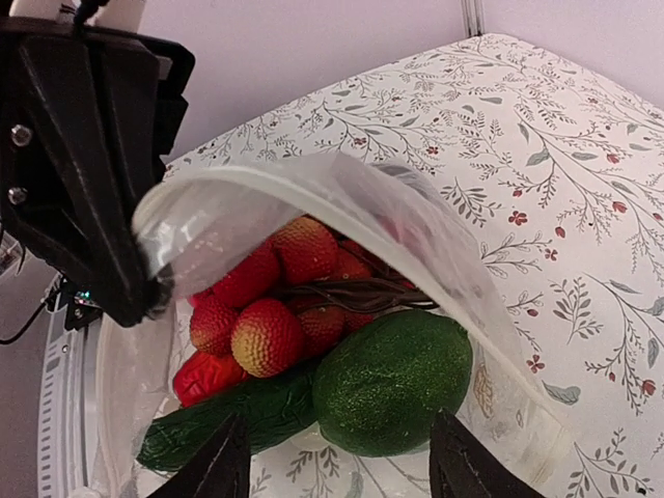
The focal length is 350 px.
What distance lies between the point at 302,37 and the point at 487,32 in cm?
38.2

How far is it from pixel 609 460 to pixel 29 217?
0.980ft

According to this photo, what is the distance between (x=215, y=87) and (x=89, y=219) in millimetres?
543

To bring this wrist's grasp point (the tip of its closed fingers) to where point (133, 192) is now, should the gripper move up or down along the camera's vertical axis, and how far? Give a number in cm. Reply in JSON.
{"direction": "up", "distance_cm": 6.4}

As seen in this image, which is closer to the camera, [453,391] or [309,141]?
[453,391]

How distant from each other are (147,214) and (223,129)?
0.564m

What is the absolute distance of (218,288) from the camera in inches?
7.03

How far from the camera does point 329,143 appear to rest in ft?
1.381

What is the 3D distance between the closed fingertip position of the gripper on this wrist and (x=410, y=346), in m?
0.062

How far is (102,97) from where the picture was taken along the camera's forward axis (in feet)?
0.241

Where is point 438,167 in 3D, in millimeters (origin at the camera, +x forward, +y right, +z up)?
(340, 105, 80)

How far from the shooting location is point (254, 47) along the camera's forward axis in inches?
19.75

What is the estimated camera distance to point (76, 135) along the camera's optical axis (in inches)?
2.50

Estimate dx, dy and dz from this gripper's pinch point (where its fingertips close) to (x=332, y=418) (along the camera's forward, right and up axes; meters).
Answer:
(0.050, -0.002, -0.023)

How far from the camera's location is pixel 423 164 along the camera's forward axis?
1.147 ft

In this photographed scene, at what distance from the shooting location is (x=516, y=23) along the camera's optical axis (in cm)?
49.9

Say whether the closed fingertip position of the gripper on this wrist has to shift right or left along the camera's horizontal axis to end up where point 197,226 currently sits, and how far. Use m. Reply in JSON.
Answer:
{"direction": "left", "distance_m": 0.028}

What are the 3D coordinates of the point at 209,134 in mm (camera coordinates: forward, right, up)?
(567, -216, 195)

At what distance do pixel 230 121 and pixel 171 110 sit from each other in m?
0.477

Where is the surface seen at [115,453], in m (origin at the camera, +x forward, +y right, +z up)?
(0.092, -0.076, -0.072)

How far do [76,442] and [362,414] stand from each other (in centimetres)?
30.1

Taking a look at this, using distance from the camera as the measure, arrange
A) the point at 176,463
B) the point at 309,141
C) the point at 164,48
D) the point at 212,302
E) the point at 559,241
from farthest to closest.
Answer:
1. the point at 309,141
2. the point at 559,241
3. the point at 212,302
4. the point at 176,463
5. the point at 164,48

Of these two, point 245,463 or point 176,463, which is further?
point 176,463

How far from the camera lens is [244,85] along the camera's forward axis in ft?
1.762

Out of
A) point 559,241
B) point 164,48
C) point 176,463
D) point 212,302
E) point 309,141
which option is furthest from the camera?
point 309,141

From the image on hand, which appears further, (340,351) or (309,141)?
(309,141)

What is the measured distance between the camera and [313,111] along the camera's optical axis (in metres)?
0.489
